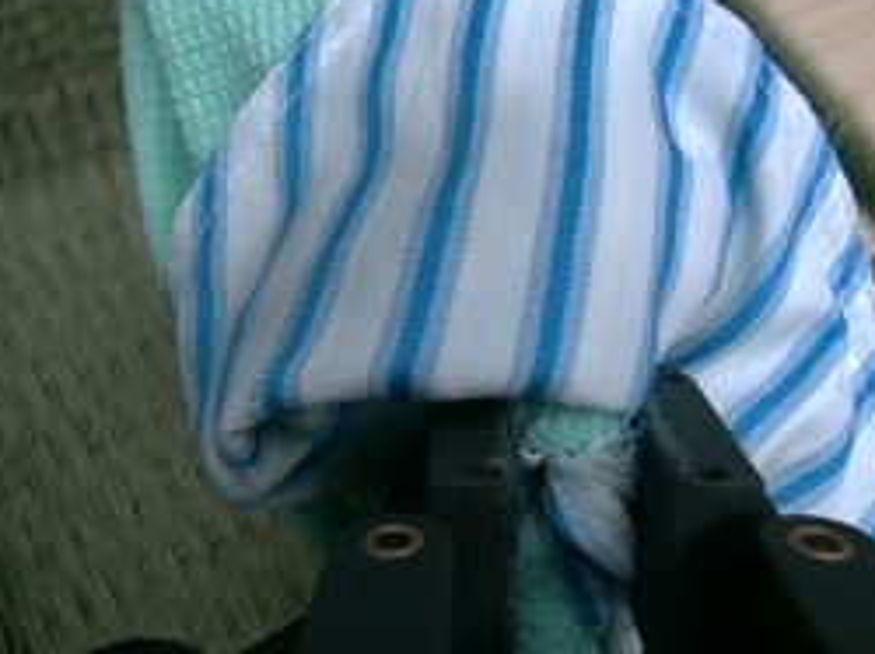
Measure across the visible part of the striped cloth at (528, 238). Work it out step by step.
Physical size ≈ 9.2 cm
Endpoints: (183, 207), (870, 269)
Size in pixels = √((870 - 183)² + (269 - 207)²) = 690 px
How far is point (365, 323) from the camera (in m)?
0.09
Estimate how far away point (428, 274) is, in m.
0.09
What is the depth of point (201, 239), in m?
0.10
